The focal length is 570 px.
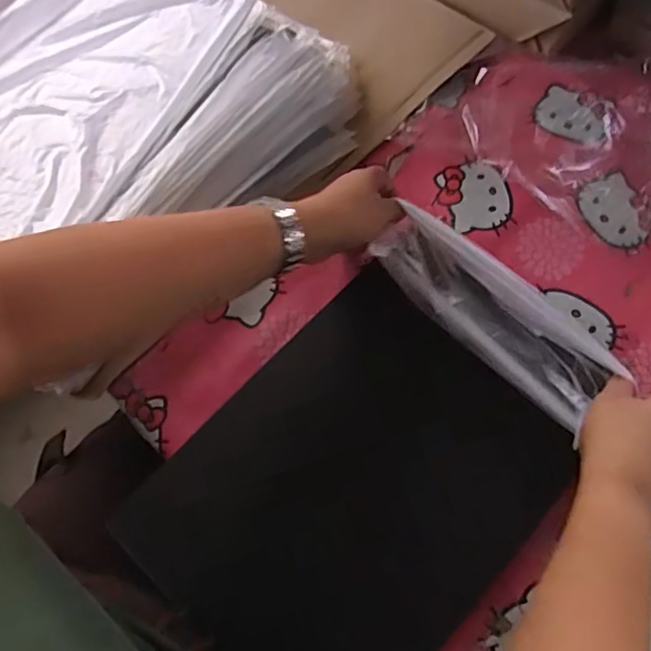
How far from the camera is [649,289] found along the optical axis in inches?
20.18

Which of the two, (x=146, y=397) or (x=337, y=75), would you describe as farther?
(x=337, y=75)

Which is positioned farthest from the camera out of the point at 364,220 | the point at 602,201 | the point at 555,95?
the point at 555,95

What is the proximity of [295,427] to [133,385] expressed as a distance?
17.1 centimetres

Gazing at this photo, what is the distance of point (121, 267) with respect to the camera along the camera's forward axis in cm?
36.6

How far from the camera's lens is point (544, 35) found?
0.607 meters

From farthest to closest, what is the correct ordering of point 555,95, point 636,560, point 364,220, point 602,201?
point 555,95 → point 602,201 → point 364,220 → point 636,560

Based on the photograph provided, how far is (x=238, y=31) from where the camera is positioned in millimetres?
592

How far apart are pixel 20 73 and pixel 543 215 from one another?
552mm

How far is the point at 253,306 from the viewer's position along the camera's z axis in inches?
21.38

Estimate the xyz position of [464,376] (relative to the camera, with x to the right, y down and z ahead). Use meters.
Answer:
(0.147, 0.054, 0.601)

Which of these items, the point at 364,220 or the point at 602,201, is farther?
the point at 602,201

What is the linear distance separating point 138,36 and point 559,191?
1.520 feet

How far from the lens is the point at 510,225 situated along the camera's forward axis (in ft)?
1.824

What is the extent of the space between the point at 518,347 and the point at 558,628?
0.733ft

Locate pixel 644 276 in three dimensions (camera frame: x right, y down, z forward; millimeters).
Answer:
(294, -45, 519)

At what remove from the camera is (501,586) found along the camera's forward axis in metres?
0.428

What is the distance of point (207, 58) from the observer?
580 mm

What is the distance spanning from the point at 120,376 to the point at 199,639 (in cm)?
23.3

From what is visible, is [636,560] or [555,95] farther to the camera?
[555,95]

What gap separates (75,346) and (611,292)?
448 millimetres

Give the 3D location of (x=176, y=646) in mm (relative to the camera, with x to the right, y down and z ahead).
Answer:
(-99, 213, 382)

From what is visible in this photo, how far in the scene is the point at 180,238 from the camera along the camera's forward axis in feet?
1.282
